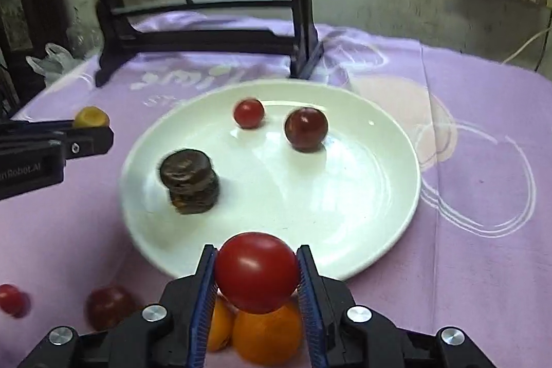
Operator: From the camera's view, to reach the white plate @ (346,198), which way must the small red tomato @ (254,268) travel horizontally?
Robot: right
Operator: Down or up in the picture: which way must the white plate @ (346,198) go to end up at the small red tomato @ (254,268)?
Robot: down
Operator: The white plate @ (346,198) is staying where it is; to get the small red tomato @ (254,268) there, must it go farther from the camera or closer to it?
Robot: farther
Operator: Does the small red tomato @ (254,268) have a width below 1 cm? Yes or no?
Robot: No.
